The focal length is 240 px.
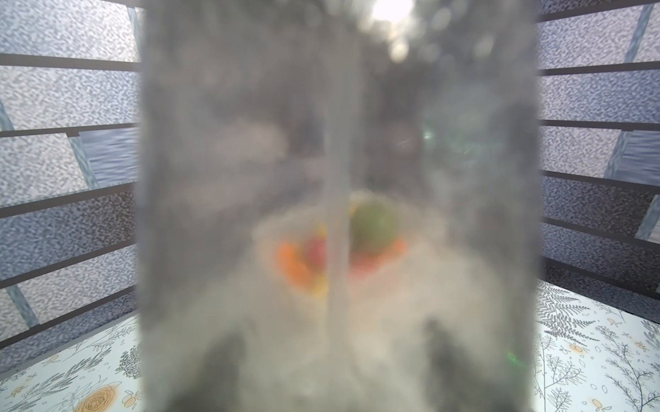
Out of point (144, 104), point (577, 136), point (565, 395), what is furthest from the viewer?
point (577, 136)

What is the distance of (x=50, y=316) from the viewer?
0.386m

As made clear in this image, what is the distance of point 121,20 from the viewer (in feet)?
1.198

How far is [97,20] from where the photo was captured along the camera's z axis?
0.348 metres

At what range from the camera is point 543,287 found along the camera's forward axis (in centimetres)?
46.3

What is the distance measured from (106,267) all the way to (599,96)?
0.900 m

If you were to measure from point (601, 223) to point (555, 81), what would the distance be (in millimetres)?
266

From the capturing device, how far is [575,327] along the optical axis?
378 millimetres

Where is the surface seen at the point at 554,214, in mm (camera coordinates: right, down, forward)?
(470, 16, 492)

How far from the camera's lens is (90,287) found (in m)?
0.412

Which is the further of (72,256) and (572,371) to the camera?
(72,256)

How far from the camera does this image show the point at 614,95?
15.42 inches

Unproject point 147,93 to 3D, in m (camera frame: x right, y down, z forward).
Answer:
(-0.272, -0.157, 0.356)

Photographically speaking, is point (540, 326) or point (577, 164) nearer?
point (540, 326)

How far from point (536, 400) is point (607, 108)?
0.456 meters

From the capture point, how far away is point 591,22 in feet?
1.268

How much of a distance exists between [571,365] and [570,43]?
49.0 cm

